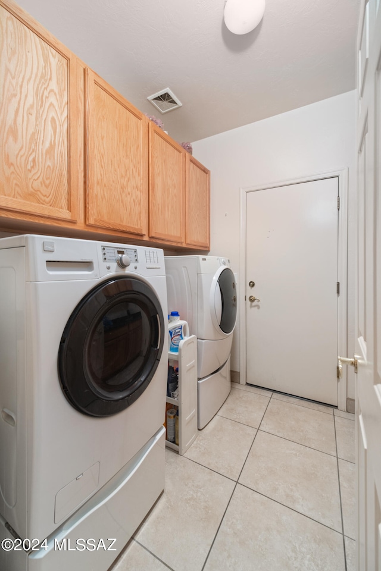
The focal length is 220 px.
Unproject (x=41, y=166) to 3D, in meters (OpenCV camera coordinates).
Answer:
(-0.66, -0.52, 0.97)

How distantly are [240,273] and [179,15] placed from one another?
182 cm

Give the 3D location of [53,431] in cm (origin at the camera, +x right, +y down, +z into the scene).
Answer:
(-40, 43, 65)

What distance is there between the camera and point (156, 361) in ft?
3.37

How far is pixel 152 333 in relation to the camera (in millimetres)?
1026

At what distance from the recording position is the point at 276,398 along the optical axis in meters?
2.06

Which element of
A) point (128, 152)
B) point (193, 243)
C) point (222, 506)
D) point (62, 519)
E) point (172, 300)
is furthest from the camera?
point (193, 243)

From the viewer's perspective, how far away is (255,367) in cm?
223

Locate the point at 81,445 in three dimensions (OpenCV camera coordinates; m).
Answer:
(-0.36, 0.53, 0.73)

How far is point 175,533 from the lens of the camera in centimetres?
101

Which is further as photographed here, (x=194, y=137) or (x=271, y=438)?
(x=194, y=137)

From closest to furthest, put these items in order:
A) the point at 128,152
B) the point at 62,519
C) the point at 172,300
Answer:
the point at 62,519 < the point at 128,152 < the point at 172,300

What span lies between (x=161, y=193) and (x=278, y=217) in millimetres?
1131

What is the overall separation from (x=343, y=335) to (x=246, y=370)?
3.11ft

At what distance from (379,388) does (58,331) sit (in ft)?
2.60

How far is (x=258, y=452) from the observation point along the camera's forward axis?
1452 millimetres

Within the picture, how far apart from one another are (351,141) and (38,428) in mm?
2618

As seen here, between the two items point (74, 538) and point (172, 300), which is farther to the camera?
point (172, 300)

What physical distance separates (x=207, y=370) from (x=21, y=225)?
147cm

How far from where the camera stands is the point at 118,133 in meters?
1.33

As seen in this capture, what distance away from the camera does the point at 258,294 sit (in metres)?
2.20

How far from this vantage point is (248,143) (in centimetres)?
218

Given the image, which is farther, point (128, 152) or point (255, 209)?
point (255, 209)
